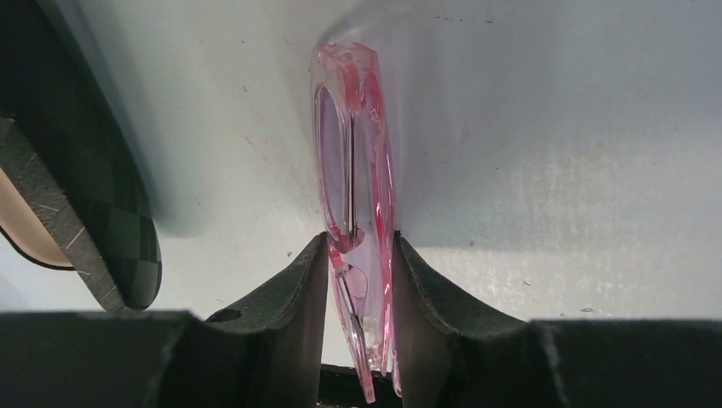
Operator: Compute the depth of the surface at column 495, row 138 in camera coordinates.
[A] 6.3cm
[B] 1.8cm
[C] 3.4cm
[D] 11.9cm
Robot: D
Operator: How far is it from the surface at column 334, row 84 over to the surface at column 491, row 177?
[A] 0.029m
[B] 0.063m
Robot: B
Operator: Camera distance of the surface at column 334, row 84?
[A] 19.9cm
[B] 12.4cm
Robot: B
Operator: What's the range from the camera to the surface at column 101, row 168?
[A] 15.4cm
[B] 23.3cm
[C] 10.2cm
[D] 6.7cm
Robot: A
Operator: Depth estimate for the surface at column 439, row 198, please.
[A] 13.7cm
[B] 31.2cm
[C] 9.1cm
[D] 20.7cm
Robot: A
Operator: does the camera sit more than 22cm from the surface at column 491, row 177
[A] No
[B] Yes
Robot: A
